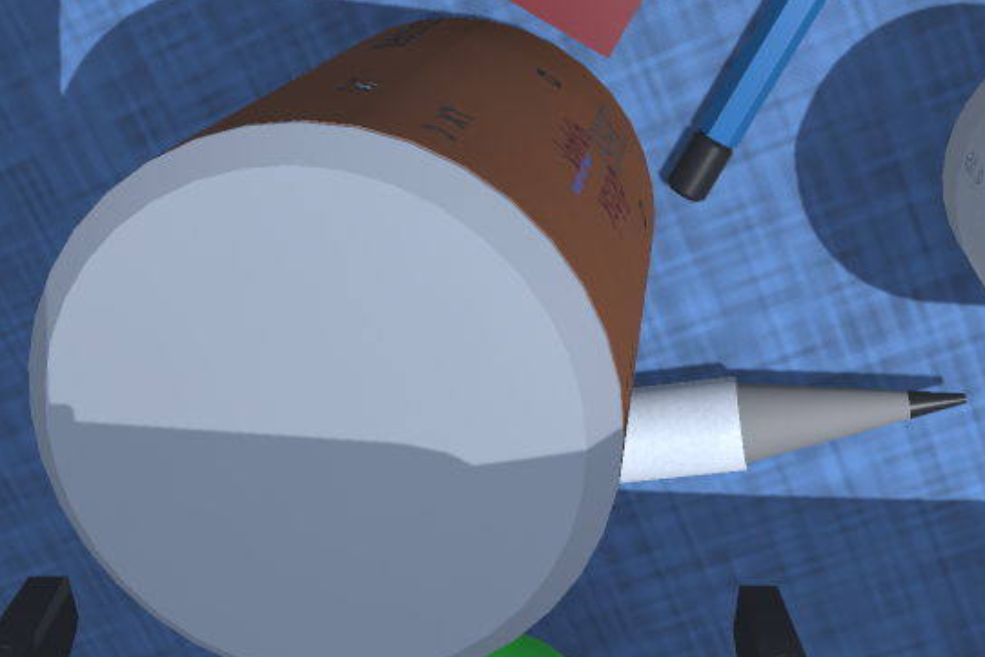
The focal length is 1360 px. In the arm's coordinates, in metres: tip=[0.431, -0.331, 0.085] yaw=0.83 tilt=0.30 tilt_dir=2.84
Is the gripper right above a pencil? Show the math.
Pencil: at (774, 40)
Where the gripper would land: (461, 457)
Error right in the image: about 0.038 m
Error up in the image: about 0.036 m
Image right, in the arm's axes = (cos(yaw), sin(yaw)) = (cos(0.83), sin(0.83)) = (0.675, 0.738)
Image up, in the arm's axes = (-sin(yaw), cos(yaw)) = (-0.738, 0.675)
Move = error right * image right + error up * image up = 0.038 * (0.675, 0.738) + 0.036 * (-0.738, 0.675) = (-0.001, 0.052) m
Goal = tip + move = (0.431, -0.331) + (-0.001, 0.052) = (0.430, -0.279) m
Distance to move = sqrt((-0.001)^2 + 0.052^2) = 0.052 m
Lined up (within 0.02 m)? 0.052 >= 0.02, so no
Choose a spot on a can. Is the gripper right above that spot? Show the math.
Can: at (357, 357)
Where the gripper would land: (461, 457)
Error right in the image: about -0.012 m
Error up in the image: about 0.012 m
Image right, in the arm's axes = (cos(yaw), sin(yaw)) = (cos(0.83), sin(0.83)) = (0.675, 0.738)
Image up, in the arm's axes = (-sin(yaw), cos(yaw)) = (-0.738, 0.675)
Move = error right * image right + error up * image up = -0.012 * (0.675, 0.738) + 0.012 * (-0.738, 0.675) = (-0.017, -0.001) m
Goal = tip + move = (0.431, -0.331) + (-0.017, -0.001) = (0.414, -0.332) m
Distance to move = sqrt((-0.017)^2 + (-0.001)^2) = 0.017 m
Lined up (within 0.02 m)? 0.017 < 0.02, so yes
